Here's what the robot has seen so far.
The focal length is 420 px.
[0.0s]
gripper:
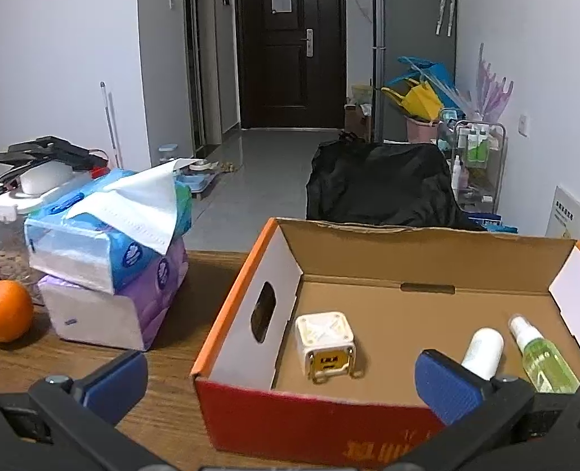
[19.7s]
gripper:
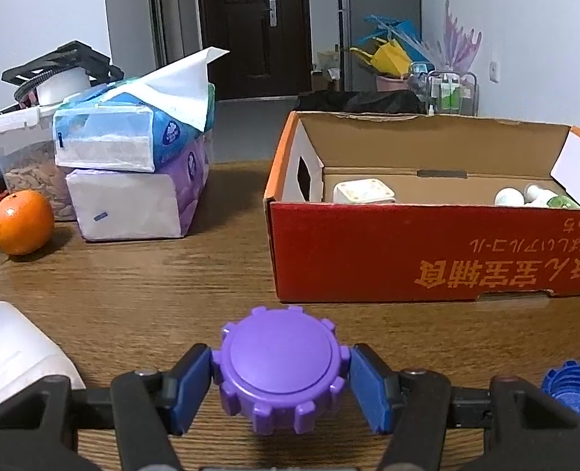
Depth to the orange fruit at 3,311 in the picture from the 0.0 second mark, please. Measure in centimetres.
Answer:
32.4 centimeters or so.
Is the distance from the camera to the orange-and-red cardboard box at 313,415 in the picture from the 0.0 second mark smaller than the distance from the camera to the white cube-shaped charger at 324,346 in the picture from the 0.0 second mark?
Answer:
yep
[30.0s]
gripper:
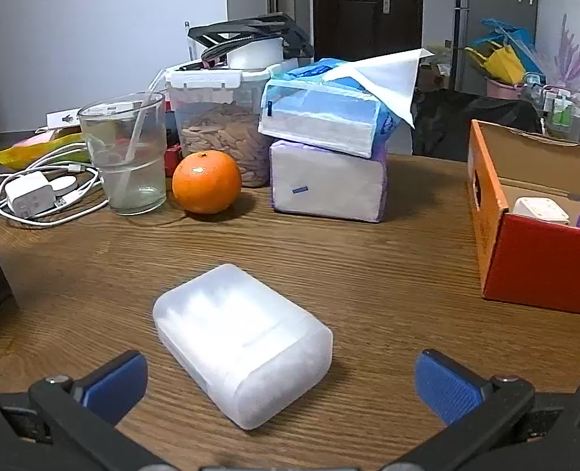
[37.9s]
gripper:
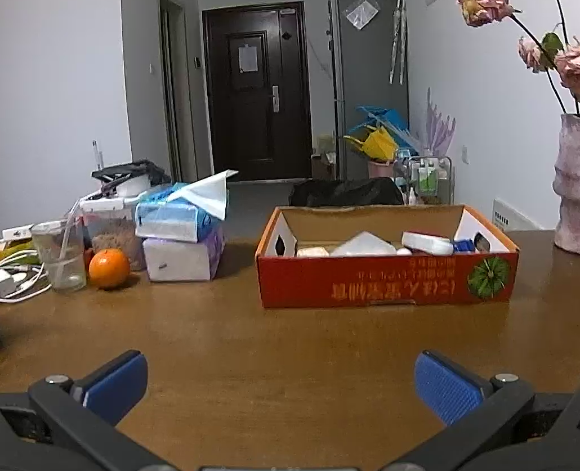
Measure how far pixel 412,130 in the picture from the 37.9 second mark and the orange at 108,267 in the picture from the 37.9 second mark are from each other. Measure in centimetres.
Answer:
Estimated: 273.6 centimeters.
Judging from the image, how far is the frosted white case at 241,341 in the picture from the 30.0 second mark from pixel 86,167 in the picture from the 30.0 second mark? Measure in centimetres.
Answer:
39.4 centimeters
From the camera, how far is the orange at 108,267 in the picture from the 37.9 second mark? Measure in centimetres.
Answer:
Approximately 58.3 centimeters.
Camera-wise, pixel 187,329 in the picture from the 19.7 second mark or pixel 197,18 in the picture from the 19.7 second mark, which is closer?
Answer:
It's pixel 187,329 in the picture from the 19.7 second mark.
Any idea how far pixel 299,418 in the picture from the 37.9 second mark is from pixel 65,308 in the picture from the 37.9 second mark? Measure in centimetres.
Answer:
Approximately 40.0 centimeters.
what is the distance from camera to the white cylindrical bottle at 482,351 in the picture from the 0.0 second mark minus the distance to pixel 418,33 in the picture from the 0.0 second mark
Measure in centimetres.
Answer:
That's about -220.1 centimeters.
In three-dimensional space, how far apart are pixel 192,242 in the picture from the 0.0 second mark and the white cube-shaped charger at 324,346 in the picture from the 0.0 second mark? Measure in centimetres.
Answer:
About 194.0 centimeters.
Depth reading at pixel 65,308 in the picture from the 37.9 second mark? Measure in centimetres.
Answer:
The depth is 54.5 centimeters.
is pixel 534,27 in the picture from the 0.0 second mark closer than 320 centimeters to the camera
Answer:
yep
